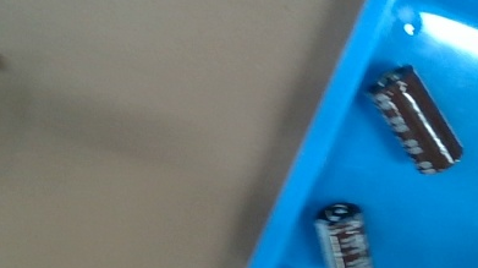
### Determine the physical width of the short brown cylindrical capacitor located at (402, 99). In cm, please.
roughly 2.6 cm

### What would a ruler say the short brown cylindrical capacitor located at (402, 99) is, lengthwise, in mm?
roughly 65 mm

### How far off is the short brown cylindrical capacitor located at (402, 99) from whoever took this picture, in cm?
roughly 26.4 cm

